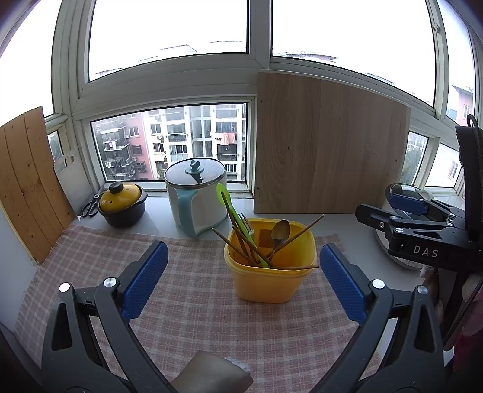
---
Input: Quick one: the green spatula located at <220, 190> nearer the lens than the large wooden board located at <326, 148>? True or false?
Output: True.
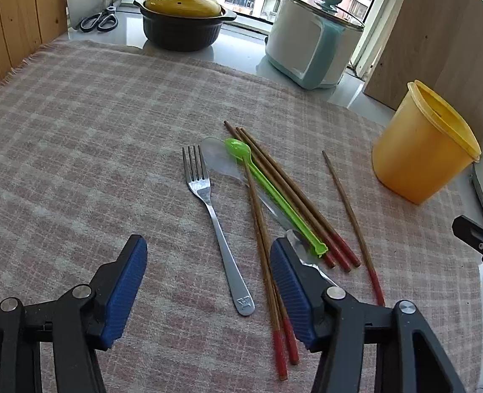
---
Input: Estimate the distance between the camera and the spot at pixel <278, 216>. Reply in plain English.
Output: I'd say 10.7 in.
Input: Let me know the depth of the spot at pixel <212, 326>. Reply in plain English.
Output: Somewhere near 7.8 in.
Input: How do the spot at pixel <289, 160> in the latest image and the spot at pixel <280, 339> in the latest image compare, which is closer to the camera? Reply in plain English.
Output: Should be the spot at pixel <280, 339> in the latest image.
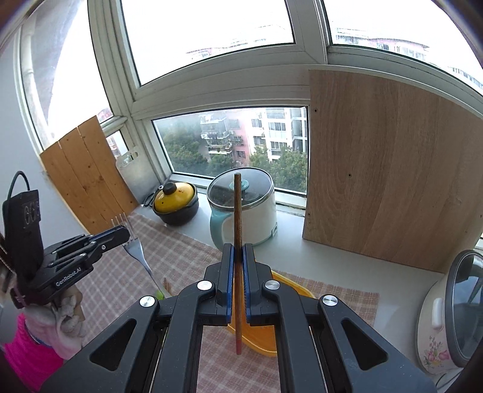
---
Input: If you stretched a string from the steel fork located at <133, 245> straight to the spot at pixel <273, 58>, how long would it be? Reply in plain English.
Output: I'd say 16.3 in.
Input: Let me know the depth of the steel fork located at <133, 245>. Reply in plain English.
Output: Roughly 7.8 in from the viewpoint.
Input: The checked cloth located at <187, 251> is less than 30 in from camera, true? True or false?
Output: True.
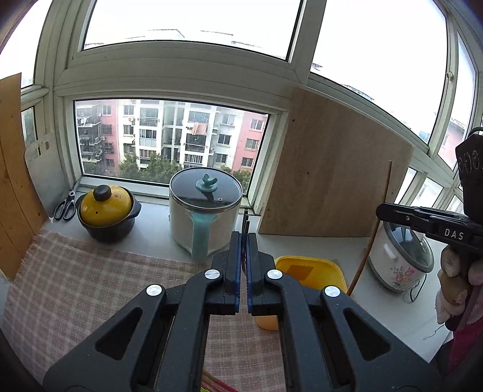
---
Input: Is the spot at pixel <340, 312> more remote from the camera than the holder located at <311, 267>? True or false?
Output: False.
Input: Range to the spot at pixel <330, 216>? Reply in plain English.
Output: That's 21.5 in.
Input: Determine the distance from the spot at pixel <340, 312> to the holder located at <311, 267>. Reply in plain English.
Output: About 11.9 in apart.
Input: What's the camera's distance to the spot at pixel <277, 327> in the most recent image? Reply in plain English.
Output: It's about 10.9 in away.
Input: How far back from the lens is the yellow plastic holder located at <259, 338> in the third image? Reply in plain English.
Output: Estimated at 11.9 in.
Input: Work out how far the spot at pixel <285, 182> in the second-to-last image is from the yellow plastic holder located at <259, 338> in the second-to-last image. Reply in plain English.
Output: Just about 17.9 in.
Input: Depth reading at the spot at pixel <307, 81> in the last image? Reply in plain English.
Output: The camera is 15.3 in from the spot at pixel <307, 81> in the last image.
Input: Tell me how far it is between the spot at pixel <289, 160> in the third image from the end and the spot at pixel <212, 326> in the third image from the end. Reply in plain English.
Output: Somewhere around 8.6 in.
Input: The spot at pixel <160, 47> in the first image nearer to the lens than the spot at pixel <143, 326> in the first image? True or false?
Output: False.
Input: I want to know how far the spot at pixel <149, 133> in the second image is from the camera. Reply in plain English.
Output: 11.4 in.
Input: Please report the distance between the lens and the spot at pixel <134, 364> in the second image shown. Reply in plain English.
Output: Roughly 6.4 in from the viewpoint.
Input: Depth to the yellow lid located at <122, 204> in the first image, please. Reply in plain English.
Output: I'd estimate 18.0 in.
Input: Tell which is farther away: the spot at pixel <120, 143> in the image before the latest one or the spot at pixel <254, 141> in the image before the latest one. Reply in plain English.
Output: The more distant is the spot at pixel <120, 143> in the image before the latest one.
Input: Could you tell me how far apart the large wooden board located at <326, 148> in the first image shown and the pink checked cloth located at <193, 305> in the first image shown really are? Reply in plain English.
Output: Approximately 20.4 in.
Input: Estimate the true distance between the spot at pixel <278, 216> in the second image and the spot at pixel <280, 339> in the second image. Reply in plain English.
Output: Approximately 4.9 in.
